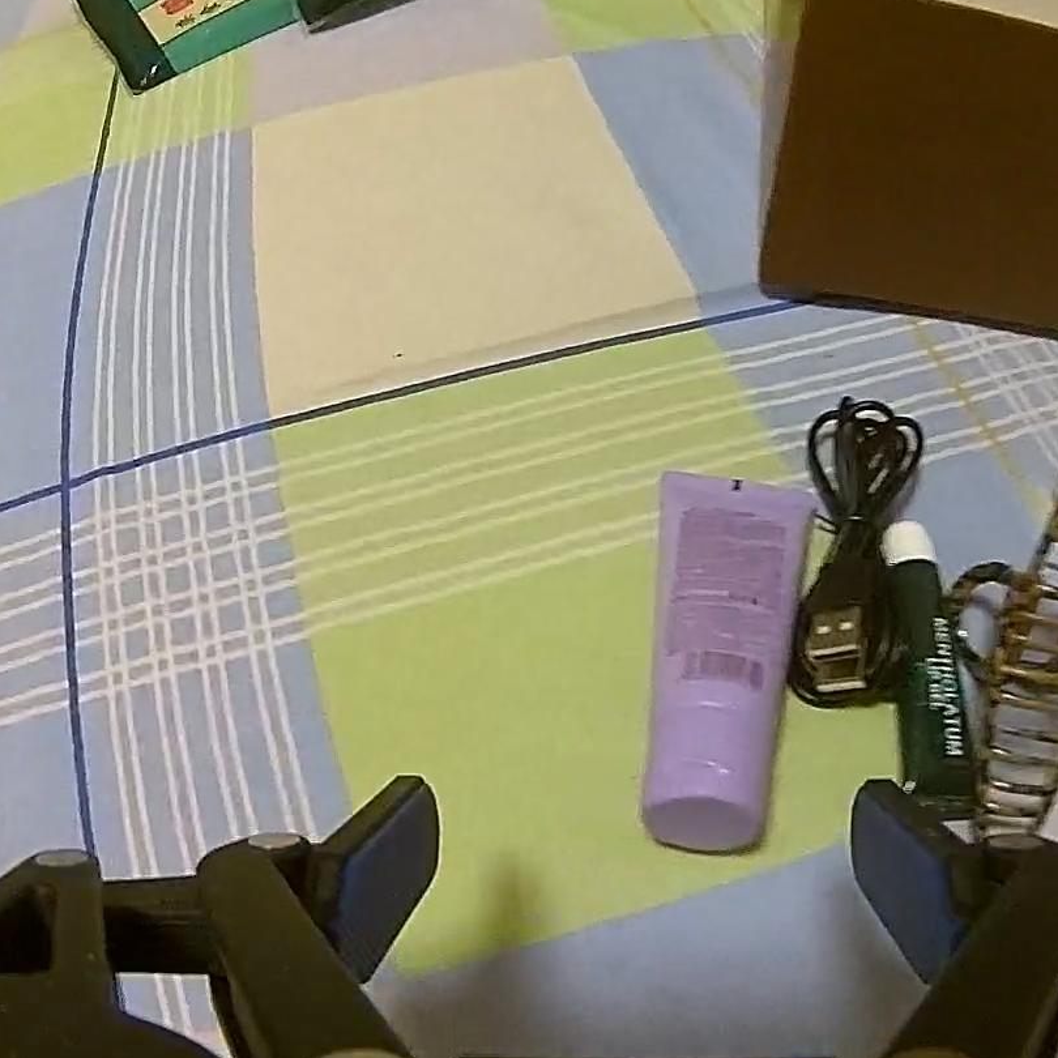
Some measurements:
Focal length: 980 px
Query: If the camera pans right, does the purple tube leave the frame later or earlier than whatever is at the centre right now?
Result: Later
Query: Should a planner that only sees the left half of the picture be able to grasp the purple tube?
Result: No
